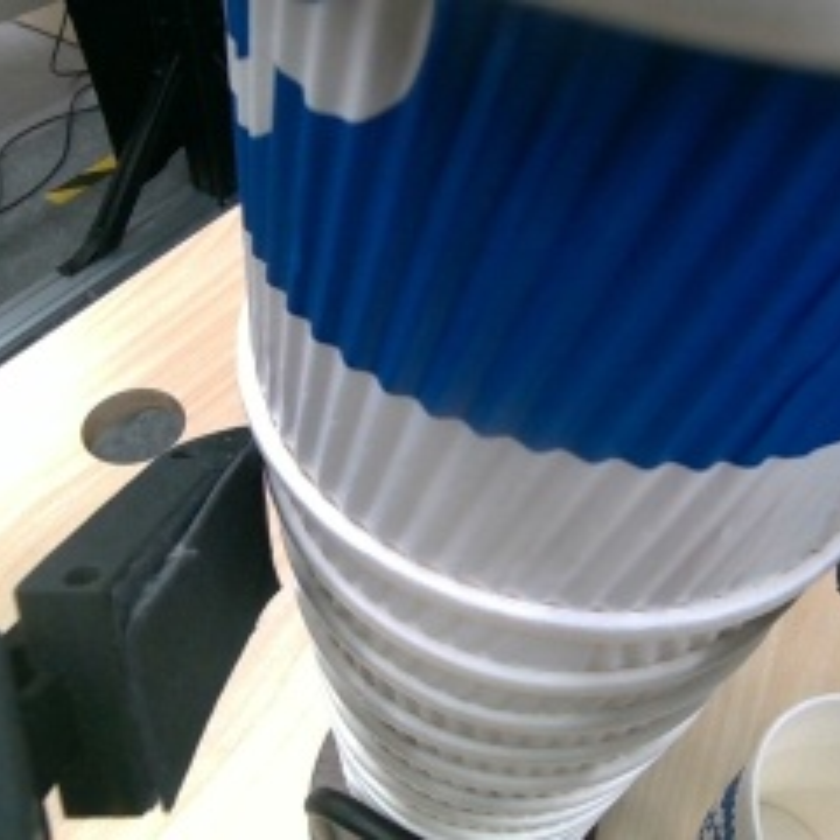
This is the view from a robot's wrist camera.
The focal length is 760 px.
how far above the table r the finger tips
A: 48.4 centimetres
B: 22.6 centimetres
B
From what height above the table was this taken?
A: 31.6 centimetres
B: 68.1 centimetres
A
